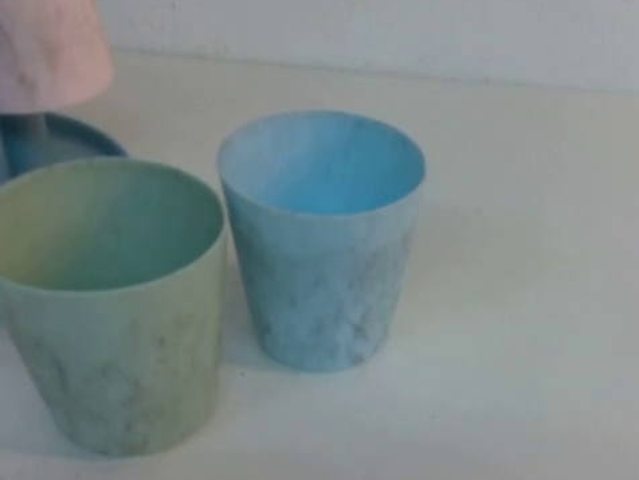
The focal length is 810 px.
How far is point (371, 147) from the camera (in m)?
0.349
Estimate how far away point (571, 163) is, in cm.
50.9
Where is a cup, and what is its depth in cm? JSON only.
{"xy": [102, 307], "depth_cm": 25.0}
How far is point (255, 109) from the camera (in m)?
0.525
